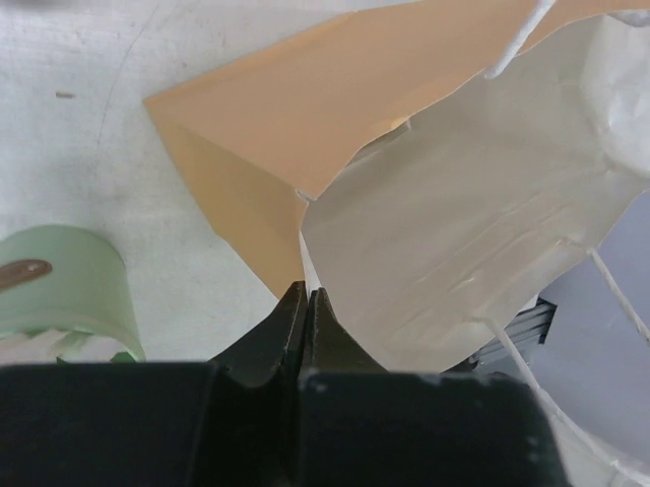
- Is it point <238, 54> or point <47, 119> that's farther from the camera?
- point <238, 54>
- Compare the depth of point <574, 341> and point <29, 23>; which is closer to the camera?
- point <29, 23>
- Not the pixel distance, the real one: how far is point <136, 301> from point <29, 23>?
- 9.1 inches
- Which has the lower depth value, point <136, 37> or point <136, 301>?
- point <136, 37>
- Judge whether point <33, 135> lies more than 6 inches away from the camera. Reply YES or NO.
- YES
